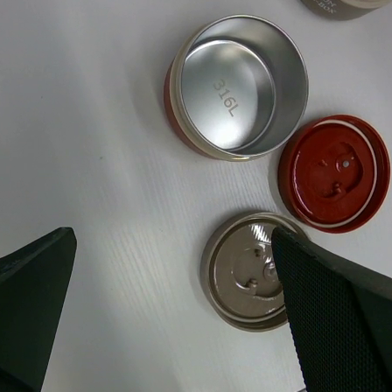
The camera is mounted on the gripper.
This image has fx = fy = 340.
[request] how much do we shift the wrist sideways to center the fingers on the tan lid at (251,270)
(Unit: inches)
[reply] right by 3.1 inches
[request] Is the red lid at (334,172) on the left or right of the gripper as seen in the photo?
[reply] right
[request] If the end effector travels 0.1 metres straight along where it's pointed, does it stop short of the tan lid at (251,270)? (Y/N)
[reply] N
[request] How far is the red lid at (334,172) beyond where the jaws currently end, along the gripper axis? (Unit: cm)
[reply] 15.7 centimetres
